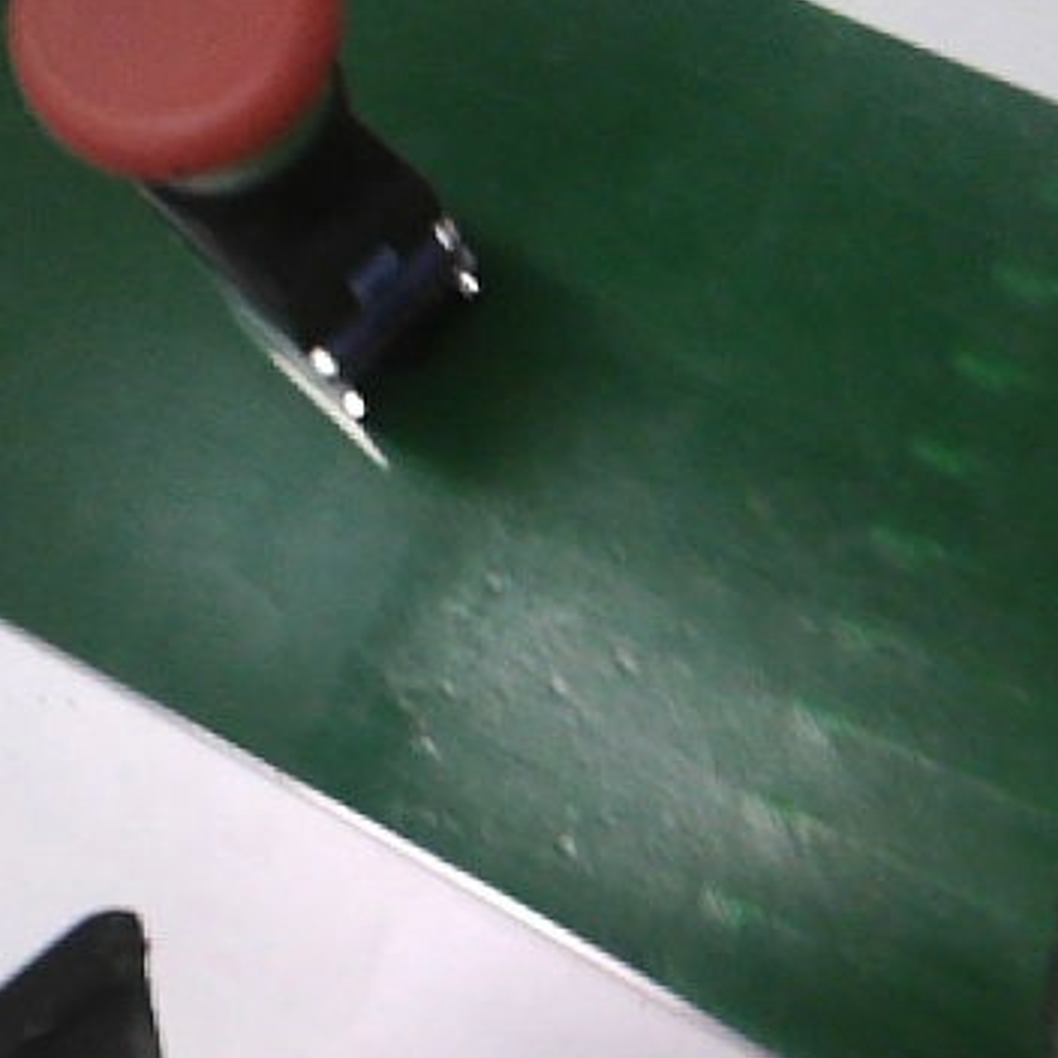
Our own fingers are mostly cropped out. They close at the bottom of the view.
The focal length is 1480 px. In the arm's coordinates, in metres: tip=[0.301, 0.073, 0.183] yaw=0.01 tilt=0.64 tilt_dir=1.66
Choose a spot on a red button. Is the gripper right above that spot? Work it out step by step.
Red button: at (175, 40)
Where the gripper would land: (668, 1021)
Gap right in the image ≈ -0.048 m
Gap up in the image ≈ 0.102 m
Image right, in the arm's axes = (cos(yaw), sin(yaw)) = (cos(0.01), sin(0.01)) = (1.000, 0.010)
Image up, in the arm's axes = (-sin(yaw), cos(yaw)) = (-0.010, 1.000)
Move = gap right · image right + gap up · image up = -0.048 · (1.000, 0.010) + 0.102 · (-0.010, 1.000) = (-0.049, 0.102) m
Goal = tip + move = (0.301, 0.073) + (-0.049, 0.102) = (0.252, 0.175) m
Distance to move = √((-0.049)² + 0.102²) = 0.113 m
Lined up (within 0.02 m)? 0.113 ≥ 0.02, so no
